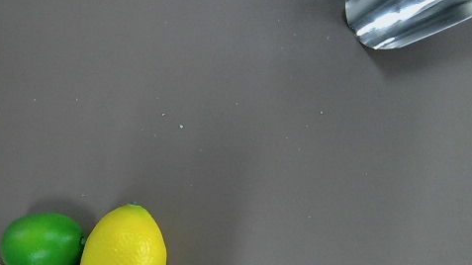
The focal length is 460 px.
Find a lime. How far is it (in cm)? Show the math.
Pixel: (41, 244)
Edges: (1, 244), (80, 244)
Apparent span = 80 - 1 = 79 px
Physical span ≈ 6.3 cm
Depth = focal length · physical span / apparent span = 460 · 6.3 / 79 = 36.7 cm
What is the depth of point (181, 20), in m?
0.406
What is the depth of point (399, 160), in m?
0.368
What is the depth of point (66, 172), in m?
0.416
